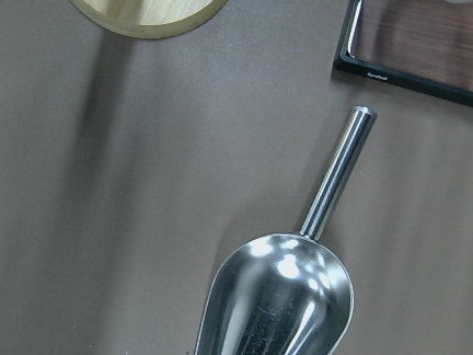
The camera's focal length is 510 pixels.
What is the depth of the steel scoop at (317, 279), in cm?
34.7
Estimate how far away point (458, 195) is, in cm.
39.2
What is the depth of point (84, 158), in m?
0.380
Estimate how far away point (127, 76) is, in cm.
38.3
